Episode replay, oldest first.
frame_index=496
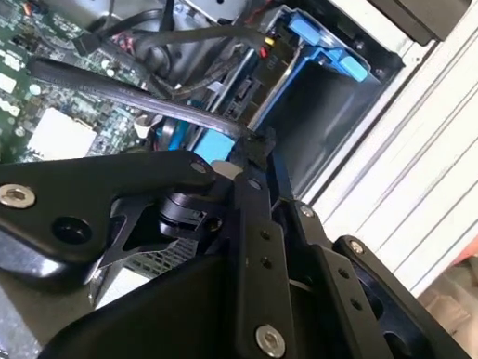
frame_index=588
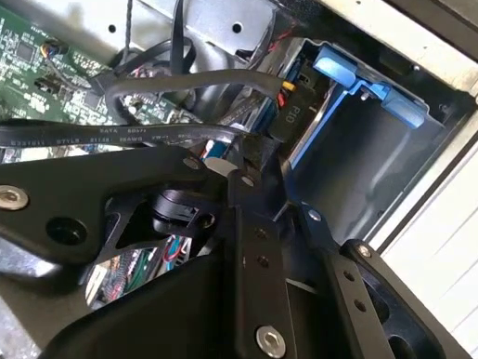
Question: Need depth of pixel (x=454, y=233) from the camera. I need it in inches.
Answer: about 13.2in

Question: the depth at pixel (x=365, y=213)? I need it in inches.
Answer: about 7.0in

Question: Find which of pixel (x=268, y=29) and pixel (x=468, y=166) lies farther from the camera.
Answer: pixel (x=468, y=166)

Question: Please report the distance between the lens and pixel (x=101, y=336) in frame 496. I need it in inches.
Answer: about 2.3in

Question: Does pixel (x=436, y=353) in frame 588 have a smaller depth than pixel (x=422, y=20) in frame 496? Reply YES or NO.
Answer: YES

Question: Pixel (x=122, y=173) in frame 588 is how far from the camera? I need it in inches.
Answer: about 3.6in

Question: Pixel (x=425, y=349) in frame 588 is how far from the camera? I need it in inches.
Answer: about 3.4in

